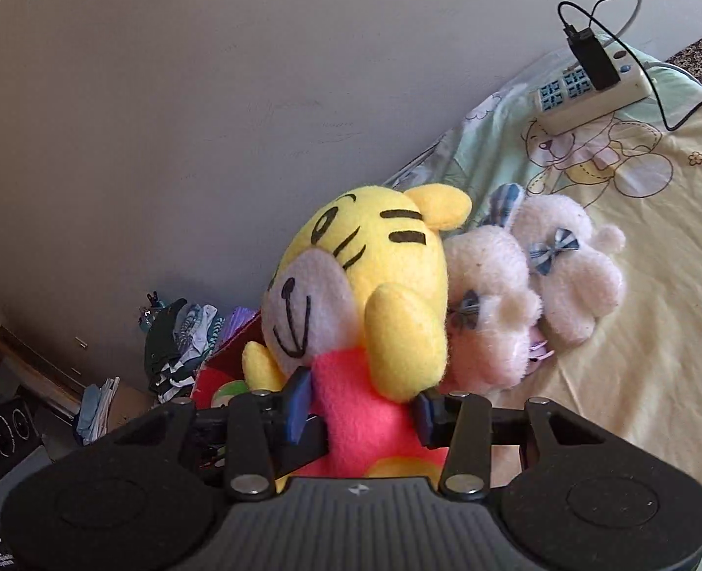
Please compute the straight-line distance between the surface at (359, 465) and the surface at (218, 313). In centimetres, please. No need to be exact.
101 cm or so.
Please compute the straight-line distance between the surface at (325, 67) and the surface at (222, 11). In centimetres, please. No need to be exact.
23 cm or so.
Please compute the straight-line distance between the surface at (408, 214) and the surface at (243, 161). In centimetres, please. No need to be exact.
70 cm or so.
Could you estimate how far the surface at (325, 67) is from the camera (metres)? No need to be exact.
0.58 m, roughly.
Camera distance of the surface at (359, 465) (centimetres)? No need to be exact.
About 11 cm.
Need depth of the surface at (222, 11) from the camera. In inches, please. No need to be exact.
The surface at (222, 11) sits about 20 in away.
